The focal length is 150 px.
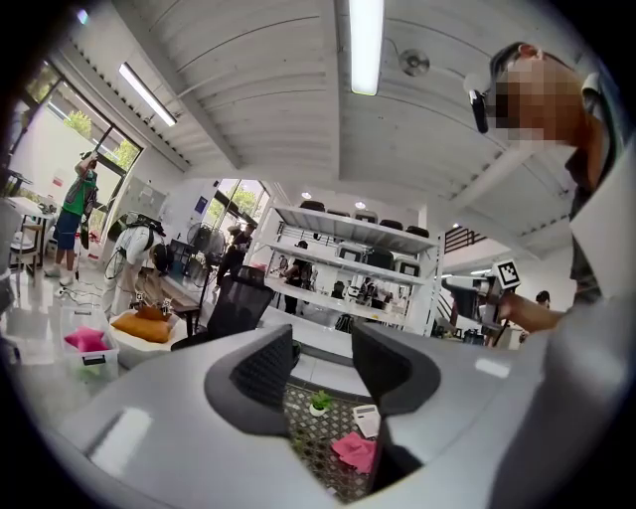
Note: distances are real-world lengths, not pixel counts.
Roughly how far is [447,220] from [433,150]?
124.0 cm

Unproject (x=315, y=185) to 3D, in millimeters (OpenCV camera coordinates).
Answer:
(-78, -1103, 2307)

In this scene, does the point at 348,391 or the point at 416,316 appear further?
the point at 416,316

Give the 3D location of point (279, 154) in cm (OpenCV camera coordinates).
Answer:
(-65.7, -159.9, 212.3)

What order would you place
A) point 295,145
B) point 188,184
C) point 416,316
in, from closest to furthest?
point 416,316 → point 295,145 → point 188,184

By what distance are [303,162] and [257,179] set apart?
944 mm

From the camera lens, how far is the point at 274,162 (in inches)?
91.68

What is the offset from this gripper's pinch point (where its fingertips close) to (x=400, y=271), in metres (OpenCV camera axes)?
(0.855, 0.149, 1.371)

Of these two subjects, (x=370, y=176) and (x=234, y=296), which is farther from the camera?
(x=370, y=176)

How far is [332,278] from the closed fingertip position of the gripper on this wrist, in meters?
7.43

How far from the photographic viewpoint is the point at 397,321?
48.78 inches

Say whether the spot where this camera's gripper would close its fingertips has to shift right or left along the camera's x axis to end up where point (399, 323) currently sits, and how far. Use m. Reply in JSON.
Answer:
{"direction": "right", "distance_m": 0.740}

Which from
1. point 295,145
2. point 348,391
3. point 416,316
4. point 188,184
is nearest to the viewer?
point 348,391

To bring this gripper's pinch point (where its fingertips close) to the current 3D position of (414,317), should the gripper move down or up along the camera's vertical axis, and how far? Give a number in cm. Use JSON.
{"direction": "down", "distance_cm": 75.2}

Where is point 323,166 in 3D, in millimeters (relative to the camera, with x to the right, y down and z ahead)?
(50, -1382, 2188)

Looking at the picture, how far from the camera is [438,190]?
1859 millimetres

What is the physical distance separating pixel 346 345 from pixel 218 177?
3.84 meters

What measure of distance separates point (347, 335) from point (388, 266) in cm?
97.6

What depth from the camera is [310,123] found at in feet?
4.86

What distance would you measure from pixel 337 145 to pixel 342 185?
28.08 inches

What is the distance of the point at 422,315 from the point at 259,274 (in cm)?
195.9

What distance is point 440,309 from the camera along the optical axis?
13.313 feet

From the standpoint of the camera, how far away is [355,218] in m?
1.67

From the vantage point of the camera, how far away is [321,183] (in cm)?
224.2

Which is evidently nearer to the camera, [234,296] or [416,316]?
[234,296]

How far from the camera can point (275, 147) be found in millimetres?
1981

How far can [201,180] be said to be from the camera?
3280mm
